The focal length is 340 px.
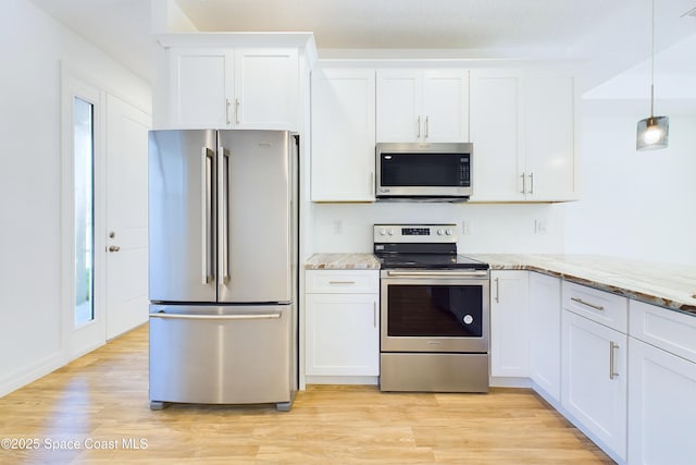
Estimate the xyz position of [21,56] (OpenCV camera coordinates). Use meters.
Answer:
(-2.33, -1.26, 2.45)

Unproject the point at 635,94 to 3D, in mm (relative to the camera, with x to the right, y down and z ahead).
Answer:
(3369, -1618, 4023)

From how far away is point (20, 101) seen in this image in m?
2.44

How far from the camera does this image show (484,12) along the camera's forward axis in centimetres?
251

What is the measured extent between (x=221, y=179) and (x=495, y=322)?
203cm

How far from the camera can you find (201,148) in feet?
6.68

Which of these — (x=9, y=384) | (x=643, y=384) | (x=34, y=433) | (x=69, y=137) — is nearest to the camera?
(x=643, y=384)

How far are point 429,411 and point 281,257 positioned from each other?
1322 millimetres

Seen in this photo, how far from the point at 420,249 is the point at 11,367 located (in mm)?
3076

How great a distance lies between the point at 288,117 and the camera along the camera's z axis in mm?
2373

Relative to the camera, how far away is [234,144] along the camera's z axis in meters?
2.07

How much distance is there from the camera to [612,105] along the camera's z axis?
157 inches

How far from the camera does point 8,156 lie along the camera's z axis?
234cm

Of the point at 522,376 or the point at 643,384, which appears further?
the point at 522,376

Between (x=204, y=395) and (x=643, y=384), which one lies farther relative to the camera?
(x=204, y=395)

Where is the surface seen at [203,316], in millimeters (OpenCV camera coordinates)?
(-870, 506, 2074)

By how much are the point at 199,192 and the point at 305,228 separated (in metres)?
0.71

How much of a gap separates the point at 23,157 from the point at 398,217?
2839 millimetres

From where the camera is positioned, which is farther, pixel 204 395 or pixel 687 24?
pixel 687 24

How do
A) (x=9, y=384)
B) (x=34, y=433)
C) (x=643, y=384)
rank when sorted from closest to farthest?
(x=643, y=384)
(x=34, y=433)
(x=9, y=384)

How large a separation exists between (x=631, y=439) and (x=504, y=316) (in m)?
0.96

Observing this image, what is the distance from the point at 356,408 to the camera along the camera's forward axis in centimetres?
216

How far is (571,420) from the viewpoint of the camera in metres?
2.00
